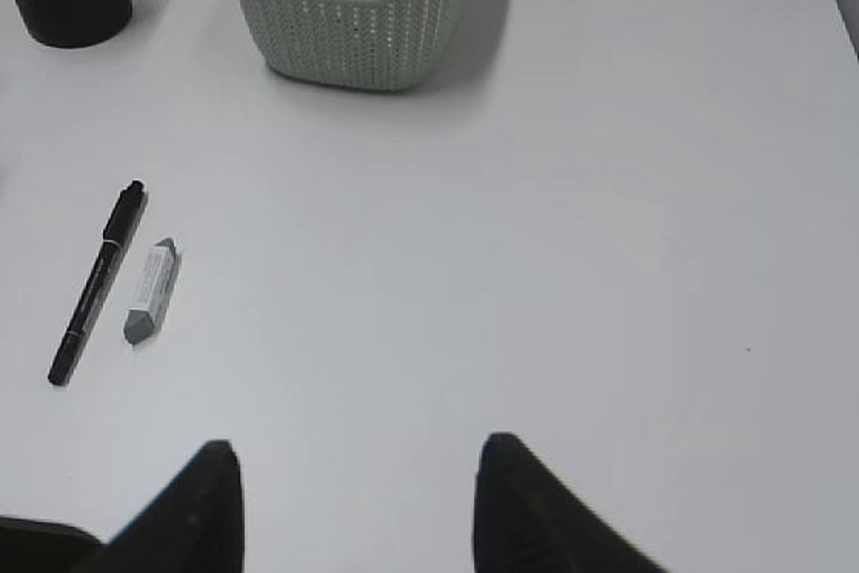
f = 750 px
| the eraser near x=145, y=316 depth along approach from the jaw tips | 26.4 cm |
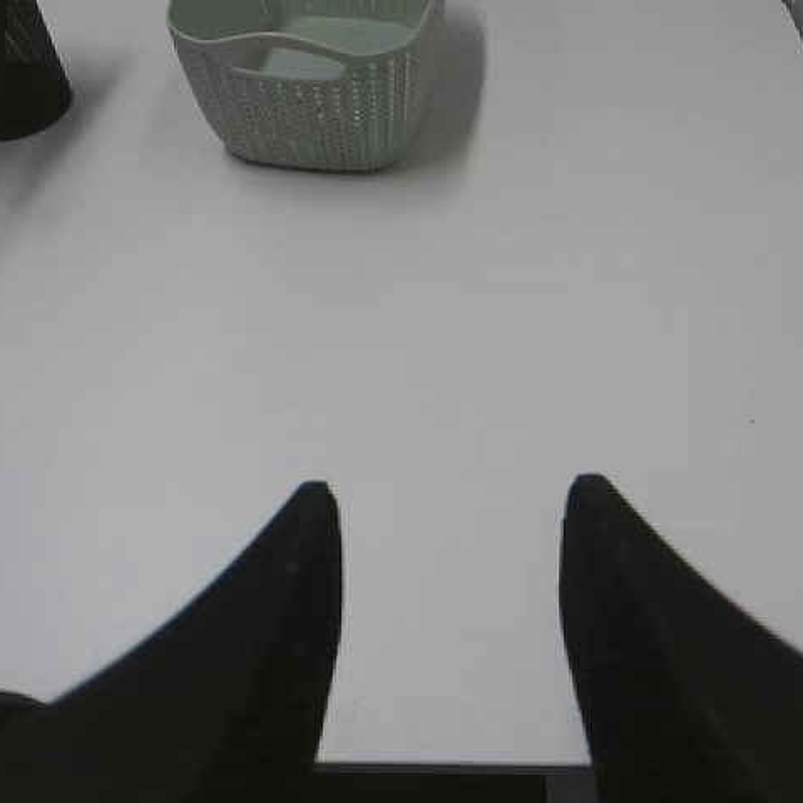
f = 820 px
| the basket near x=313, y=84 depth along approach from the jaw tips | 37.6 cm |
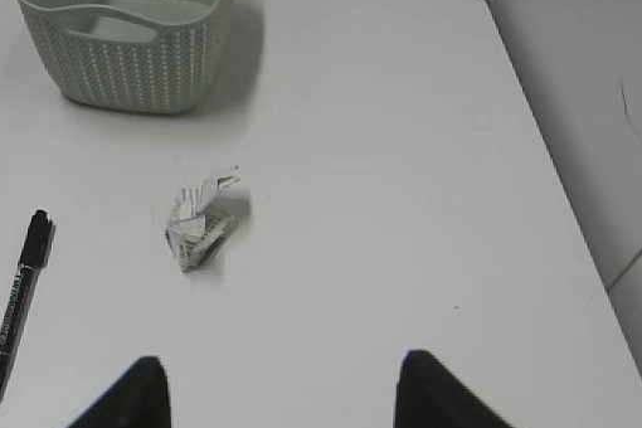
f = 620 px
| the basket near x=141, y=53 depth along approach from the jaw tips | 37.5 cm |
